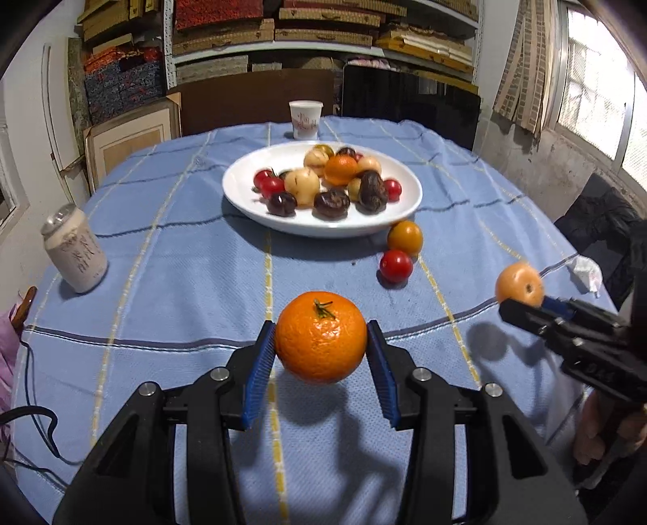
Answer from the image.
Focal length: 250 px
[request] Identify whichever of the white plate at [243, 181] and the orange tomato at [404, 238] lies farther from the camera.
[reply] white plate
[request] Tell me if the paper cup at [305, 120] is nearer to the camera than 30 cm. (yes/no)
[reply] No
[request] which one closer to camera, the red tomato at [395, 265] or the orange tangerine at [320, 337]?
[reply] orange tangerine
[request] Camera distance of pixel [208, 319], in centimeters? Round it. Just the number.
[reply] 19
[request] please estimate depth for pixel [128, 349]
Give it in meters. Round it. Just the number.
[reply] 0.16
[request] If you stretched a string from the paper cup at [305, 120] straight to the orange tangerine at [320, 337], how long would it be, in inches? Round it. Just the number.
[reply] 19
